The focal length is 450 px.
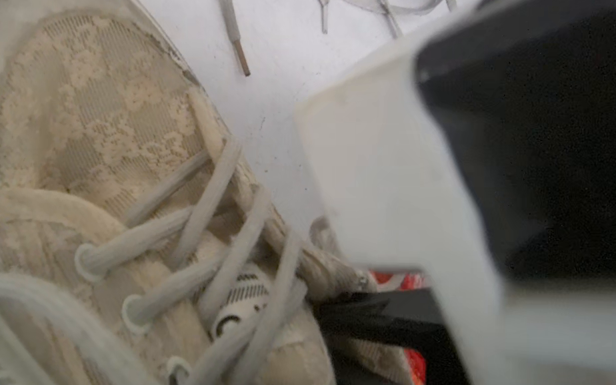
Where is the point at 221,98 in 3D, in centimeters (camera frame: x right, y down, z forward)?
(-4.1, -4.1, 20.4)

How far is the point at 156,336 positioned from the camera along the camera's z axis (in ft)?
0.313

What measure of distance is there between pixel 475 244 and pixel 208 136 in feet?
0.315

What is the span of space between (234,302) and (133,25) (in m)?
0.089

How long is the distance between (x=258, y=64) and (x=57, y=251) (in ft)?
0.503

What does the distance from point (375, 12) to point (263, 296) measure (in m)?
0.253

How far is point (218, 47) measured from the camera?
21.0 centimetres

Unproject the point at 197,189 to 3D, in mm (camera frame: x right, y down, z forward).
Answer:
(-34, -1, 134)

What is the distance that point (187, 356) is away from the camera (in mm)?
93

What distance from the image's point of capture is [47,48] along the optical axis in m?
0.114

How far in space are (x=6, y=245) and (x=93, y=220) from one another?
22 mm

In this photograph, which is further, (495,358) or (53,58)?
(53,58)

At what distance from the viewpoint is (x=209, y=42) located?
0.206 meters

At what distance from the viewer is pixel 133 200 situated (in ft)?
0.403

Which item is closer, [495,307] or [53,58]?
[495,307]

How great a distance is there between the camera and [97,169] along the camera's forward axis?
121 millimetres

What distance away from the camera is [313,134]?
62mm

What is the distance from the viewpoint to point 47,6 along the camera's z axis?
116 mm

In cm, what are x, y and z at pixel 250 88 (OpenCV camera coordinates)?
(-2.9, -4.8, 21.8)
